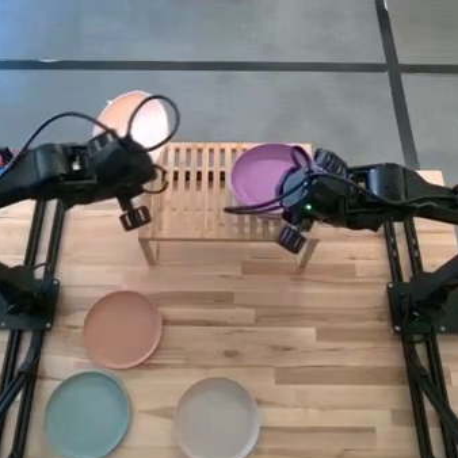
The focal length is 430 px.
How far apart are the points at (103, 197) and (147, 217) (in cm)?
10.2
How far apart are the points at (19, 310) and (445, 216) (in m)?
0.850
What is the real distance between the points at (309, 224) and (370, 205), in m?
0.169
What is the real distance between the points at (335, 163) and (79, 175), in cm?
42.2
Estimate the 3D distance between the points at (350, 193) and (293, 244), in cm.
15.6
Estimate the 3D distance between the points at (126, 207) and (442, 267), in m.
0.618
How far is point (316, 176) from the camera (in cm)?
59.1
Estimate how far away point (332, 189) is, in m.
0.594
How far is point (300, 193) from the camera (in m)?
0.608
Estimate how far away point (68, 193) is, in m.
0.634
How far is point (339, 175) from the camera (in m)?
0.742
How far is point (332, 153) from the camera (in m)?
0.727
